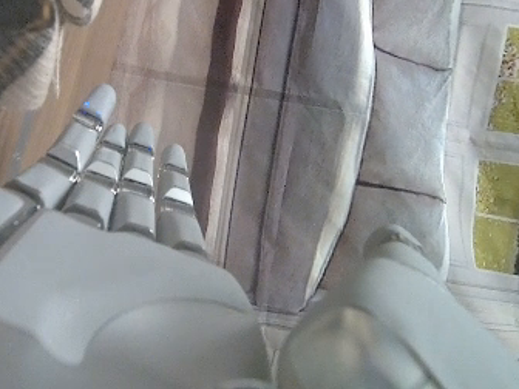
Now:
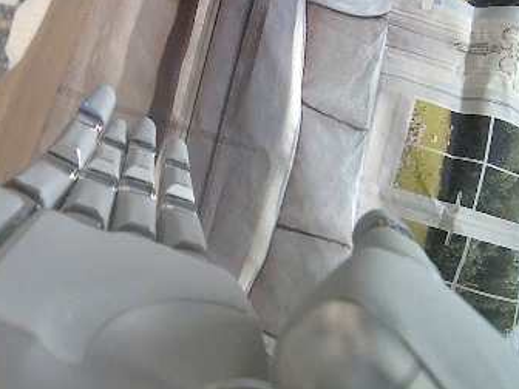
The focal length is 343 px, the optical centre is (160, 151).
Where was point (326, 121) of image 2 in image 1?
[403, 65]
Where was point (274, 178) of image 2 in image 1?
[350, 132]
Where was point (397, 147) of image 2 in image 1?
[489, 84]
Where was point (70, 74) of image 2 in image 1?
[123, 49]
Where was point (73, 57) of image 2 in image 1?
[124, 31]
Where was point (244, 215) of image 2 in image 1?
[320, 175]
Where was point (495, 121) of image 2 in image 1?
out of view
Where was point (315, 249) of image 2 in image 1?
[403, 204]
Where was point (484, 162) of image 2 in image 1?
out of view
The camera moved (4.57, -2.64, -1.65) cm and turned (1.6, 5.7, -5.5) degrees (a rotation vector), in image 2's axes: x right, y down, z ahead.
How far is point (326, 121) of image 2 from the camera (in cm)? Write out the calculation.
In image 1: (403, 65)
Lens distortion: small, but non-square pixels can throw off triangulation
Depth: about 57.3 cm
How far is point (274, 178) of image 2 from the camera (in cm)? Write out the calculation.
In image 1: (350, 132)
Lens distortion: small
With the camera's turn undone = (350, 132) rotated by (-1.6, -5.7, 5.5) degrees = (308, 158)
Disparity in x = 308 - 274 = 34 px
Pixels from centre = 308 - 160 = 148 px
Depth = (focal length * move right - pixels from centre * move ahead) / disparity = (343 * 4.57 - 148 * (-1.65)) / 34 = (1567.51 - (-244.2)) / 34 = 1811.71 / 34 = 53.3 cm
